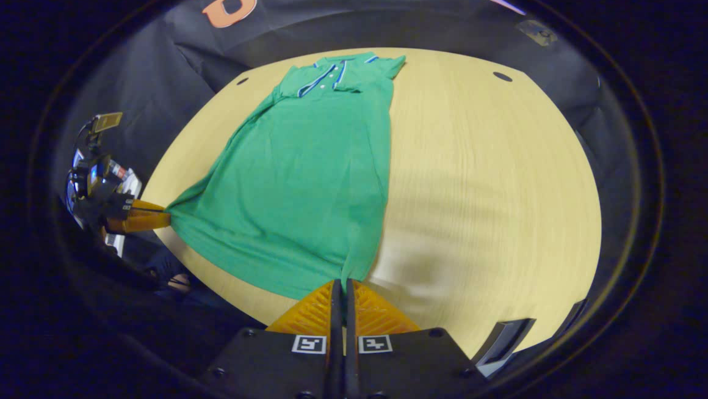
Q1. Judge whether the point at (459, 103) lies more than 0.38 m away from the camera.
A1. no

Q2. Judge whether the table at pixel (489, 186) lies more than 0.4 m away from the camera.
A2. no

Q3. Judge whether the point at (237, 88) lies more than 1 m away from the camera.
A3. no

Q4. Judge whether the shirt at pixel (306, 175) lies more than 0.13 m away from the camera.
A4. yes

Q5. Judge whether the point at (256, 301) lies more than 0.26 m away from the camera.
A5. no

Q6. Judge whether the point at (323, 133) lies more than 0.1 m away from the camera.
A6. yes

